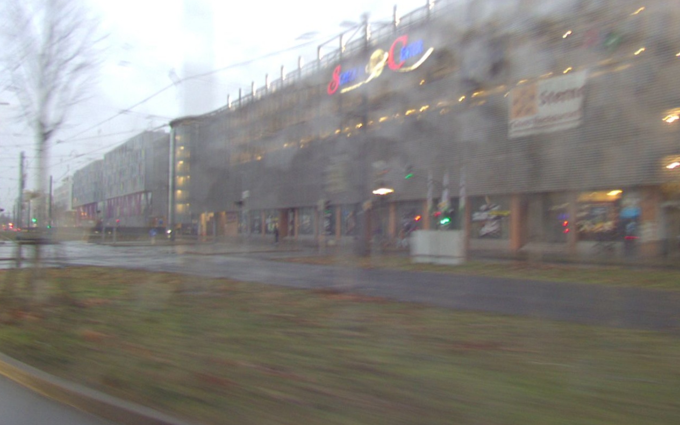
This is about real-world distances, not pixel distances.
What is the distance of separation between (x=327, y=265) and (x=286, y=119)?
55.0m

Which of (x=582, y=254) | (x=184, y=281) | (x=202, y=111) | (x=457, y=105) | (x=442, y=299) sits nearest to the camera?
(x=202, y=111)

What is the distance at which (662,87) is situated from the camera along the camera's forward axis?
34859mm

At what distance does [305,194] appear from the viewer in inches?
2853

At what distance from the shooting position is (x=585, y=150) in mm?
38827

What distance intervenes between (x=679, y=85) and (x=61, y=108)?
3606 centimetres

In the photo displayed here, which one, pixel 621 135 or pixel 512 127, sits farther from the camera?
pixel 512 127

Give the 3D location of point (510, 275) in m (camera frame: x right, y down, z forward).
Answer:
(6.00, 2.15, 18.71)

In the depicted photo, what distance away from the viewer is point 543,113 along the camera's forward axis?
41.3 meters

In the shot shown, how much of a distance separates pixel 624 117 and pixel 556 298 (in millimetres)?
29409

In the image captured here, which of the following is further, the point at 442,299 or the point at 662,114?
the point at 662,114

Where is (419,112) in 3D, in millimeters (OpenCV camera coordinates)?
(7995, -9804, 53576)

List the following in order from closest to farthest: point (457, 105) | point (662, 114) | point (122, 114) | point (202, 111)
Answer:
point (202, 111), point (122, 114), point (662, 114), point (457, 105)

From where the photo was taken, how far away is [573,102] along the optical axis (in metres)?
39.2

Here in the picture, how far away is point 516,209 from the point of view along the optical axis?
4397 centimetres

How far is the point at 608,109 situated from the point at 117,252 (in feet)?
128

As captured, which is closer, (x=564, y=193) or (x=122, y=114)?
(x=122, y=114)

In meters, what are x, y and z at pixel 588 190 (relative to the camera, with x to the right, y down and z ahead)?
(17.89, -1.53, 38.20)

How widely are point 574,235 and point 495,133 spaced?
429 inches

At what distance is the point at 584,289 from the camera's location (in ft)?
47.1

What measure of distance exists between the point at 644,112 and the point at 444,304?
3055 cm

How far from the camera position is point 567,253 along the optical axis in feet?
132

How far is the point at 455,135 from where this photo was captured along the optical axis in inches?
1946
